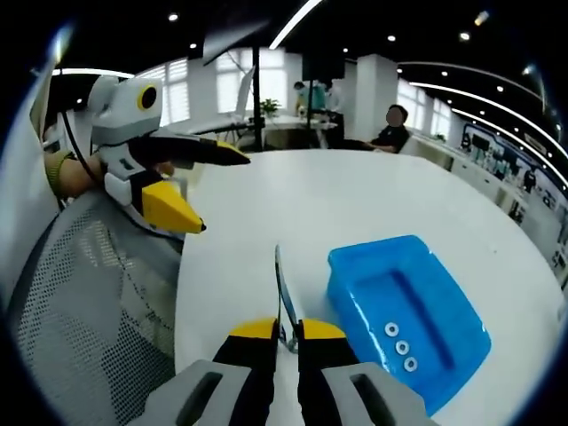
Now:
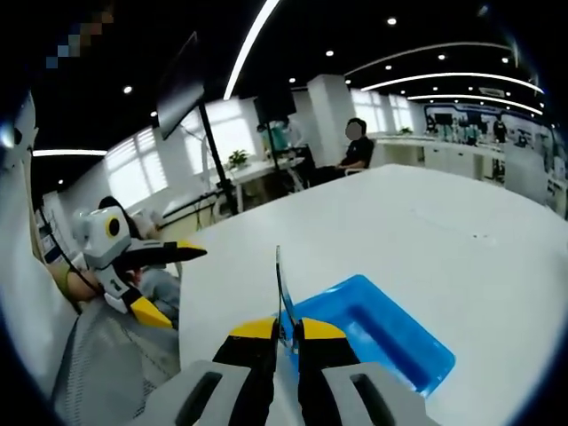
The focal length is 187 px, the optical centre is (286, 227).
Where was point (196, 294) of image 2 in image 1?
[209, 216]
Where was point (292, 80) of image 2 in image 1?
[345, 50]
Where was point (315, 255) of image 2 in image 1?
[352, 209]
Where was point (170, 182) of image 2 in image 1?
[193, 114]
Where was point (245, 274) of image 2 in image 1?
[272, 207]
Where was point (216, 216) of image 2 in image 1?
hidden
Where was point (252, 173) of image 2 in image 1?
[280, 123]
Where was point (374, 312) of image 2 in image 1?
[418, 281]
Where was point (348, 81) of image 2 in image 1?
[400, 70]
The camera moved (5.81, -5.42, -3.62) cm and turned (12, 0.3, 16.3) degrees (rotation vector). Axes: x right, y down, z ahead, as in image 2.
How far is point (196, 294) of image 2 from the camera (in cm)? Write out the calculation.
In image 1: (209, 216)
Lens distortion: too large to triangulate
Depth ≈ 33.4 cm
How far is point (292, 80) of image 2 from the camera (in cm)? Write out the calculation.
In image 1: (345, 50)
Lens distortion: too large to triangulate
Depth ≈ 330.1 cm
